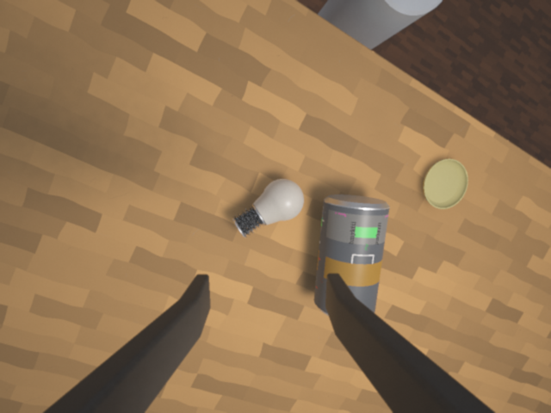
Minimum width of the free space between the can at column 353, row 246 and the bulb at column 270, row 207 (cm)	2.1
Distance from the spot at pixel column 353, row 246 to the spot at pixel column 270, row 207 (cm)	8.7
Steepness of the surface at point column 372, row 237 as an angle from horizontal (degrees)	8
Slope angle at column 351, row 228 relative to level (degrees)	29
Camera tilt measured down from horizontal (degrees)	74
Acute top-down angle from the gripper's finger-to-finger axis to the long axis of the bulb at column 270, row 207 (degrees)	31
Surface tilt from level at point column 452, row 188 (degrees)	1
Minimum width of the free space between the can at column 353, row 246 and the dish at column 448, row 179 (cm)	6.9
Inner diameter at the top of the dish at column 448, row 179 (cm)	5.7
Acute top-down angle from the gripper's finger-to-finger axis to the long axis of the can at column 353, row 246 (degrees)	86
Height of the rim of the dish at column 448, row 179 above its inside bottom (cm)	0.7
